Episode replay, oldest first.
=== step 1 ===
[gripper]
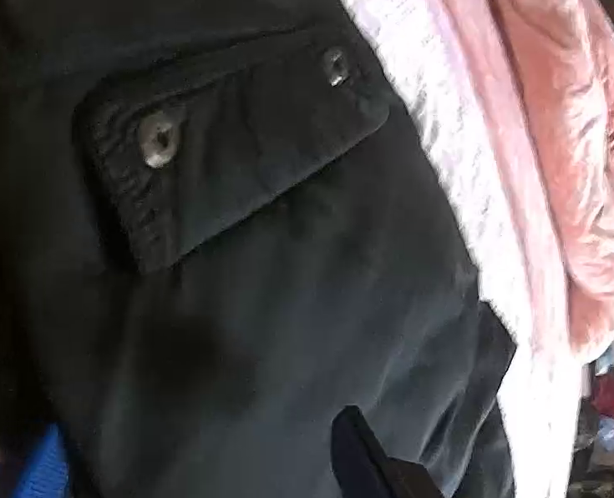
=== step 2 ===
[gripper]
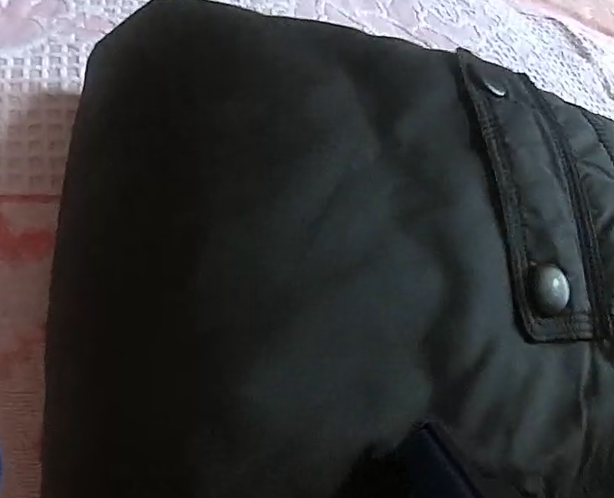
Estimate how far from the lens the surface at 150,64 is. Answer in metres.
Judging by eye, the surface at 150,64 is 0.167 m from the camera.
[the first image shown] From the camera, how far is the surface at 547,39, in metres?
The distance from the camera to the surface at 547,39 is 0.849 m.
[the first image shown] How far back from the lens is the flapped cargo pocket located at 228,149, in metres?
Relative to the camera, the flapped cargo pocket located at 228,149 sits at a depth of 0.124 m.
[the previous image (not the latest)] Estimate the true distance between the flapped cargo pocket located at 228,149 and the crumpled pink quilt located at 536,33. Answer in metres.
From the flapped cargo pocket located at 228,149 to the crumpled pink quilt located at 536,33 it is 0.955 m.
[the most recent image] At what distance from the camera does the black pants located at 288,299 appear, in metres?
Judging by eye, the black pants located at 288,299 are 0.127 m from the camera.
